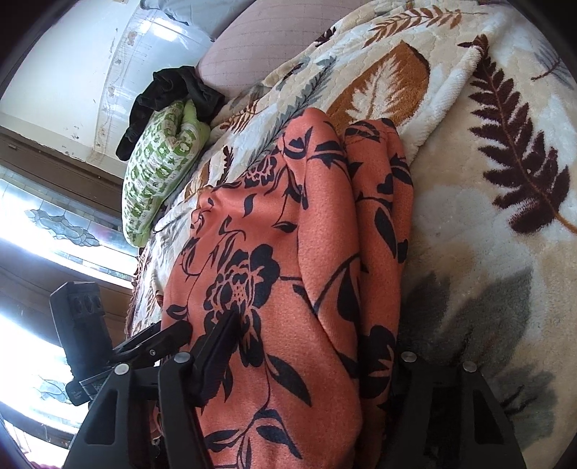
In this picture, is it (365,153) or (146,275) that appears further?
(146,275)

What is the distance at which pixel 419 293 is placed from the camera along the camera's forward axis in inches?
3.73

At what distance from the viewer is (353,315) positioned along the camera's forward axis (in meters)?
0.073

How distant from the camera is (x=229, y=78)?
37.3cm

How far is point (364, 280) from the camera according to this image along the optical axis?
0.266 ft

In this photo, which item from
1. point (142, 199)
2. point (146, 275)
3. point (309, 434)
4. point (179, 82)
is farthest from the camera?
point (146, 275)

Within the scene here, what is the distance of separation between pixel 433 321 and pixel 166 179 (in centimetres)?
60.7

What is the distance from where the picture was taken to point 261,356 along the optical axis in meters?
0.083

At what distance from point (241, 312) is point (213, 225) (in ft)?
0.397

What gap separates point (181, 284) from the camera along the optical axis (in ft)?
0.584

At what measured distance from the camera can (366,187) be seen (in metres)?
0.092

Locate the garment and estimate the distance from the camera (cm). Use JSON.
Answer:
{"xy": [288, 274], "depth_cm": 9.0}

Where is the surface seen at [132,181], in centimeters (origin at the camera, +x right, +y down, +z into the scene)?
(-46.5, -21.2, 49.5)

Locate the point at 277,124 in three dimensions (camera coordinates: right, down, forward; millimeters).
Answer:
(-22, -182, 272)

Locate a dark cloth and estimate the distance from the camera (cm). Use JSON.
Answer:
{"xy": [169, 93], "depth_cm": 43.1}

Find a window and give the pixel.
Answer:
(43, 231)

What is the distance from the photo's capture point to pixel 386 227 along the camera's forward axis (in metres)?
0.085

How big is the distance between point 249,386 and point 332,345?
0.047m

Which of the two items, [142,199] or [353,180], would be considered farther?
[142,199]

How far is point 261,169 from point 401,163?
108mm
